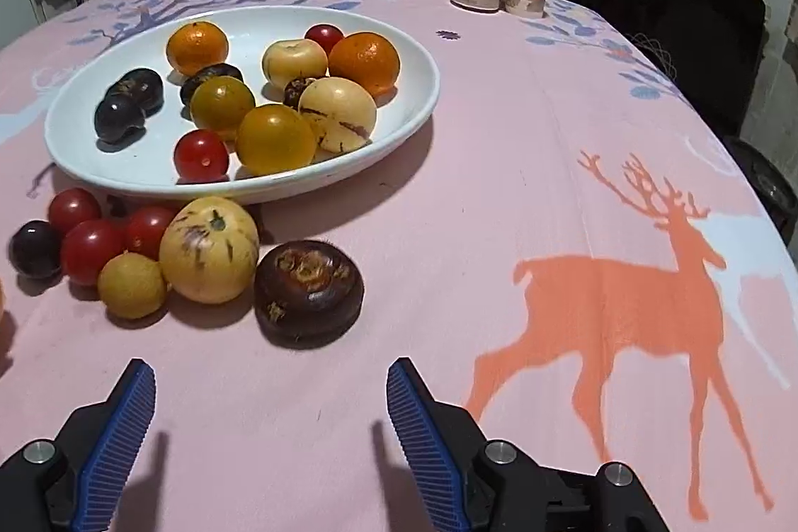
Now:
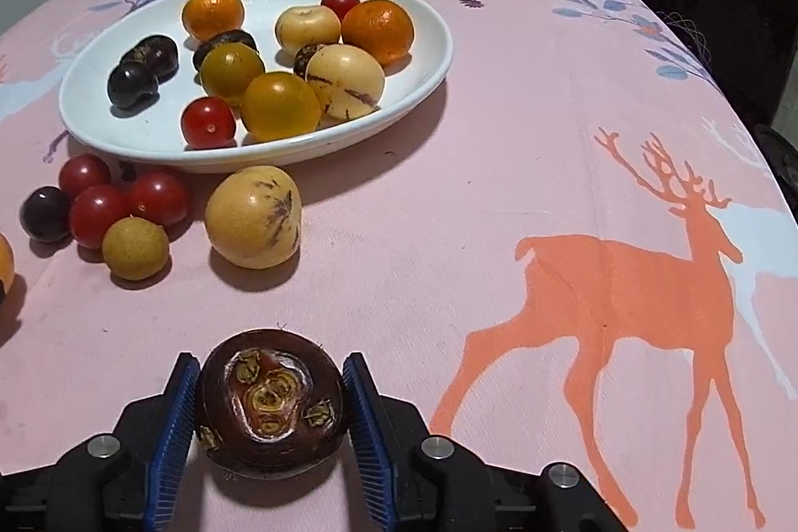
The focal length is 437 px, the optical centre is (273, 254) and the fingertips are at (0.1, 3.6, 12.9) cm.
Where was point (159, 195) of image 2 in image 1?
[155, 230]
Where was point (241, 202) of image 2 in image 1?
[241, 237]
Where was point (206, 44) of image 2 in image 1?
[192, 78]
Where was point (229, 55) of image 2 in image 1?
[219, 88]
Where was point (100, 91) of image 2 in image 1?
[87, 124]
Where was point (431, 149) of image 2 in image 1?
[422, 179]
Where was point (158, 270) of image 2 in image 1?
[158, 308]
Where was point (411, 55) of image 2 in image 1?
[397, 87]
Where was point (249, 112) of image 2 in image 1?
[245, 145]
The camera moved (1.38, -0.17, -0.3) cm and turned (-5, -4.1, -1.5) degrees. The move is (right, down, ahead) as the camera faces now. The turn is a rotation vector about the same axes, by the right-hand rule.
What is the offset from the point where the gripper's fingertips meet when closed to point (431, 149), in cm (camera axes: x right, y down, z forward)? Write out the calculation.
Match in image 1: (422, 179)
Lens distortion: too large to triangulate
Depth by eye ≈ 21.4 cm
Right of the camera ≈ 8.3 cm
Down from the camera ≈ -5.6 cm
From the fingertips = (right, down, depth) − fingertips = (8.3, -5.6, 21.4) − (0.1, 3.6, 12.9) = (8.2, -9.2, 8.5) cm
If I closed now, would that point be between the fingertips? no
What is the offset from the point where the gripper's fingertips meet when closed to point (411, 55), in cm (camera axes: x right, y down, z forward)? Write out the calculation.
Match in image 1: (397, 87)
Lens distortion: too large to triangulate
Depth by eye ≈ 25.2 cm
Right of the camera ≈ 8.9 cm
Down from the camera ≈ -12.9 cm
From the fingertips = (right, down, depth) − fingertips = (8.9, -12.9, 25.2) − (0.1, 3.6, 12.9) = (8.8, -16.5, 12.3) cm
If I closed now, would that point be between the fingertips? no
